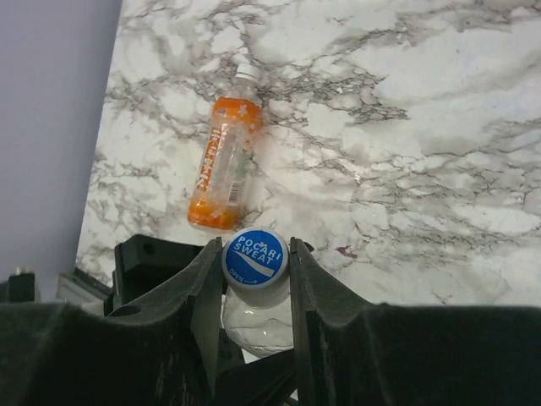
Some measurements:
4 inches wide hole, the bottle at x=215, y=211 pass or not Yes
Please tell me the depth of the cap at x=256, y=254 as seen from the camera. Give it in inches. Tell me briefly. The camera is 5.3 inches from the cap at x=256, y=254.
How big is the bottle at x=215, y=211 along its longest side? Give it in inches. Tell me briefly. I make the bottle at x=215, y=211 about 8.6 inches.
What's the camera depth reading for the bottle at x=215, y=211? Give it in inches. Tell me briefly. Depth: 17.0 inches.
